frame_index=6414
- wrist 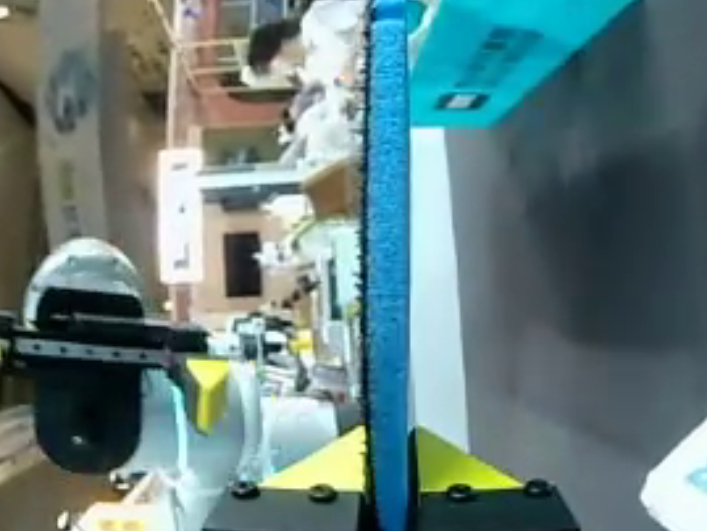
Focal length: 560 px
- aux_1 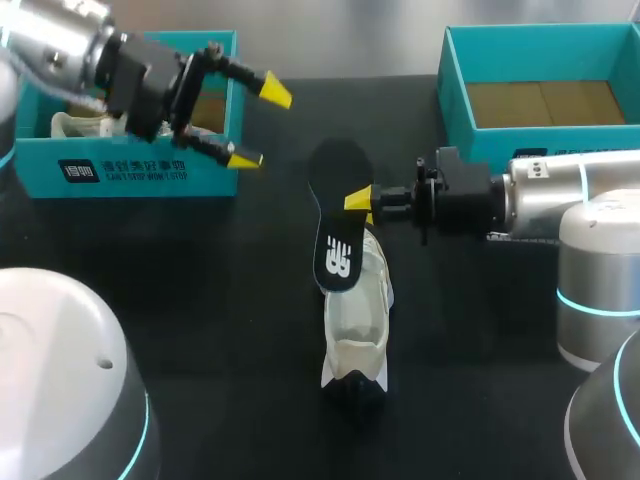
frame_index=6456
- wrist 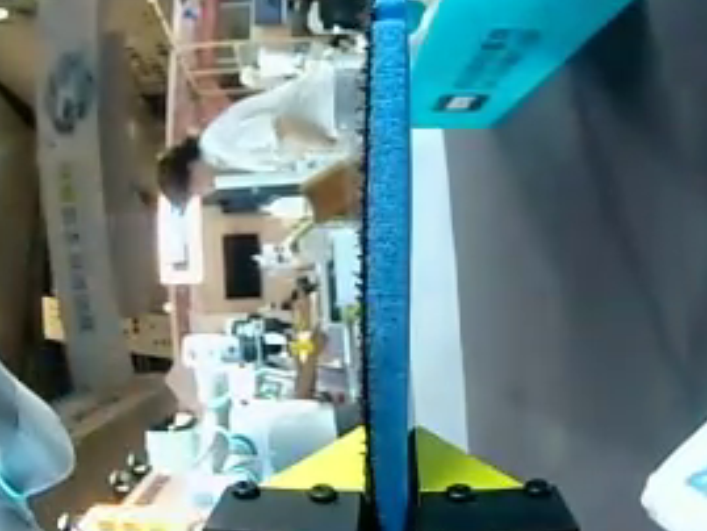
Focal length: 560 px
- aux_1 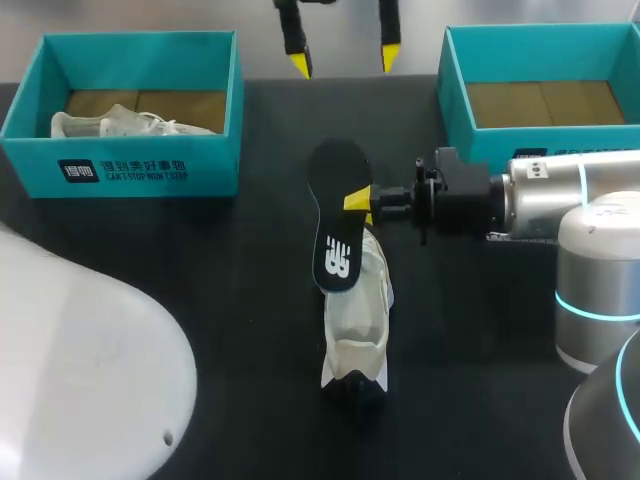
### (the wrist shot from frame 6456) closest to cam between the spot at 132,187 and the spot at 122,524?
the spot at 122,524

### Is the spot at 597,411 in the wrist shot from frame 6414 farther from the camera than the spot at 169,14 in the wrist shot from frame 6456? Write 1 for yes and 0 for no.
0

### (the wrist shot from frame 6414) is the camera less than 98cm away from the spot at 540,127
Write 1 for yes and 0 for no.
1

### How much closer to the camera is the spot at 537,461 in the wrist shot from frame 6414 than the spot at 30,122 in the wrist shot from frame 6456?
648.6cm

